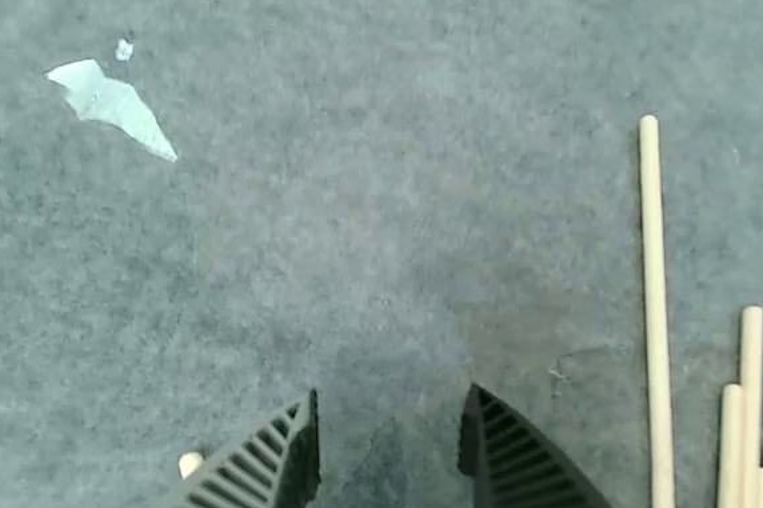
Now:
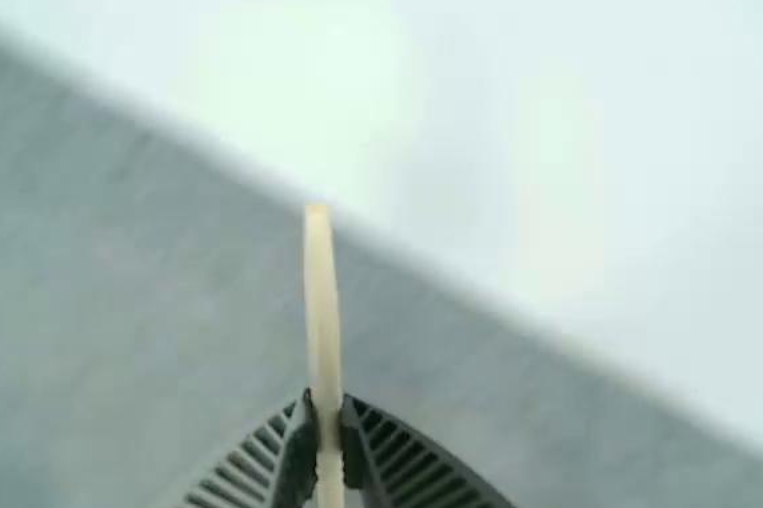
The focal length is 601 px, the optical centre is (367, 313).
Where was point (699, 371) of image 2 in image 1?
out of view
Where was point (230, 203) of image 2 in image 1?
out of view
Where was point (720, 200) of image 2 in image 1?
out of view
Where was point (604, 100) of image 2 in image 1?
out of view
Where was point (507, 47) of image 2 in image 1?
out of view
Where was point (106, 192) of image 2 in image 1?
out of view
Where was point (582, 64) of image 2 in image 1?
out of view
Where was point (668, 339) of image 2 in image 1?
out of view
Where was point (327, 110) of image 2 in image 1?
out of view
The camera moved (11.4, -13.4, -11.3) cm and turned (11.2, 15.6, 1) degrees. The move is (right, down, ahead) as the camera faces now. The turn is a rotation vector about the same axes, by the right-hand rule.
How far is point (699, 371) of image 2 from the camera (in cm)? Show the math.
Same point in image 1: out of view, so can't triangulate
Depth by eye: about 51.1 cm
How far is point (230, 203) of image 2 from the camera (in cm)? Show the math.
Same point in image 1: out of view, so can't triangulate
Depth by eye: about 43.2 cm
